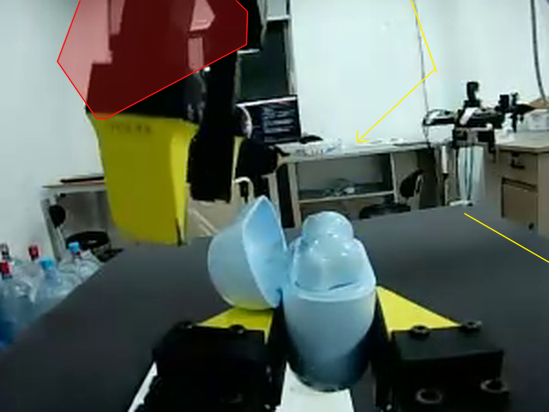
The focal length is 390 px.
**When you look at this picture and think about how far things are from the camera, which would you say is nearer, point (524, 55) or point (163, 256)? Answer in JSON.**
{"estimate": "point (163, 256)"}

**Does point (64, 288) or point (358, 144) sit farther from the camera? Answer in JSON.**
{"estimate": "point (358, 144)"}

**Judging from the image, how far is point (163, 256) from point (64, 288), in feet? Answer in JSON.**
{"estimate_ft": 4}

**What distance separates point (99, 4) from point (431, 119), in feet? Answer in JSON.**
{"estimate_ft": 9}

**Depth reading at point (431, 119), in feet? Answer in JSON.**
{"estimate_ft": 7}

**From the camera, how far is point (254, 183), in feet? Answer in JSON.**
{"estimate_ft": 6}

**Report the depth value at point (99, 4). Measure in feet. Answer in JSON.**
{"estimate_ft": 9}

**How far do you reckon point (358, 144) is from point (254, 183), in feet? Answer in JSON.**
{"estimate_ft": 3}

